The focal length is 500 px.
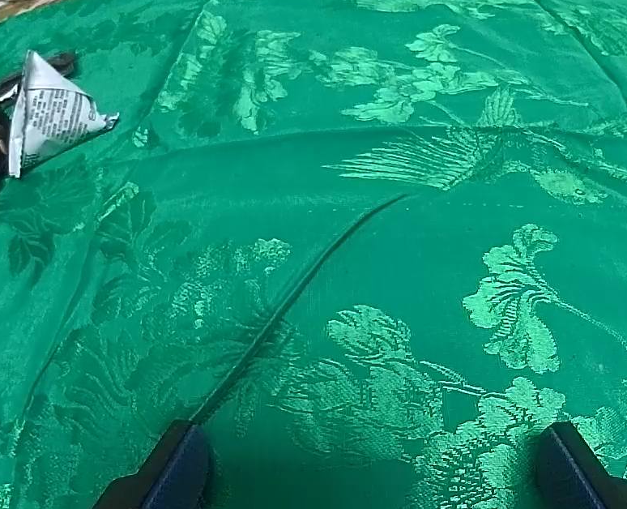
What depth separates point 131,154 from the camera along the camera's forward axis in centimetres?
21.0

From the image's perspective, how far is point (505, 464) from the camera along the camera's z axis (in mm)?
107

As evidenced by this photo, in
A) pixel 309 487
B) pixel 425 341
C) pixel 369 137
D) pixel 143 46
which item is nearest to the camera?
pixel 309 487

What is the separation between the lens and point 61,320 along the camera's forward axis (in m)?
0.150

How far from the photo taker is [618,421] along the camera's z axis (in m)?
0.108

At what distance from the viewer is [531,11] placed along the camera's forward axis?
0.297m

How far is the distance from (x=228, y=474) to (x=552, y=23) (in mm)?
324

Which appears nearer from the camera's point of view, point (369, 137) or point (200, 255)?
point (200, 255)

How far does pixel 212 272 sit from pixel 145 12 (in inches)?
11.86

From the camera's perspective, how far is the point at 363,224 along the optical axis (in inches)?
6.46

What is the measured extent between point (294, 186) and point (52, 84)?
134 millimetres

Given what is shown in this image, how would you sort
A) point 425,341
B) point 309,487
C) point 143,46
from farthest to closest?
point 143,46, point 425,341, point 309,487

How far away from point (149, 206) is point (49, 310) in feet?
0.179

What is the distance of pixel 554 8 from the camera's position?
0.991 ft

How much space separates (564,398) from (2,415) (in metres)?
0.164

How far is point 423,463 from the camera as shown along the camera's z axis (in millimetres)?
110

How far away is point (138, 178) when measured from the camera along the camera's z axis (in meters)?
0.196

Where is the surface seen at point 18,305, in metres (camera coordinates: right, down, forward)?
(-0.107, 0.016, 0.157)

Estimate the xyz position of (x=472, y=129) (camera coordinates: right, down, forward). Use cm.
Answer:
(6.5, -5.3, 19.8)

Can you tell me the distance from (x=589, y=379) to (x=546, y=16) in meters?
0.278

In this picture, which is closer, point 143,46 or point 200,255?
point 200,255

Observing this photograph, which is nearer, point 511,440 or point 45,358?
point 511,440

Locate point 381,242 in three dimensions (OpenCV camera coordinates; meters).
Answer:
(0.022, -0.004, 0.158)
